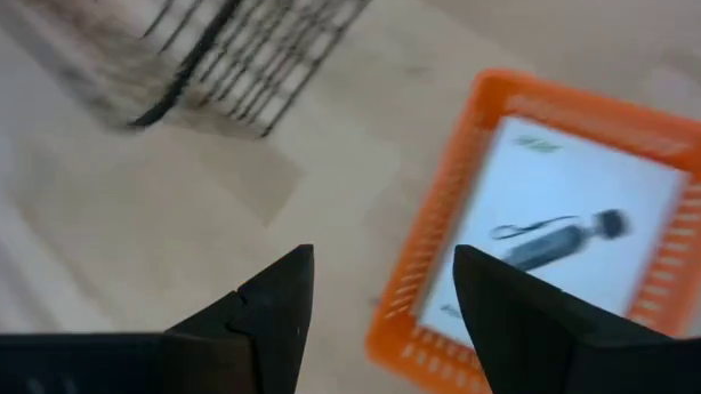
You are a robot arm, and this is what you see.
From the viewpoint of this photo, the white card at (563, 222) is 17.9 centimetres away.
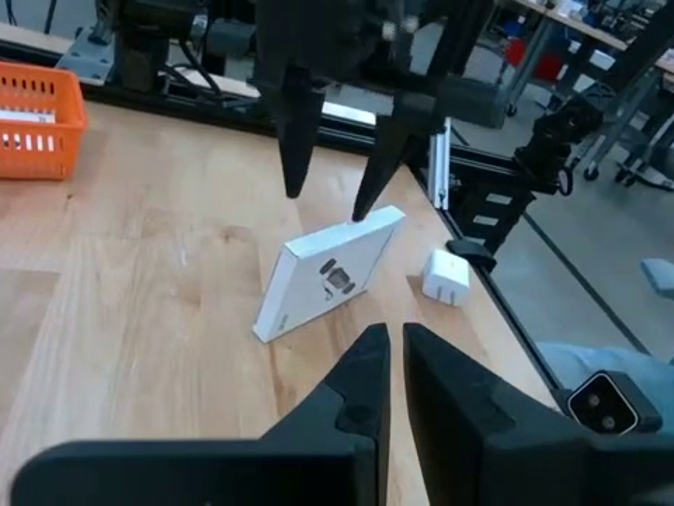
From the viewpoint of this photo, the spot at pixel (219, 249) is 38.6 centimetres away.
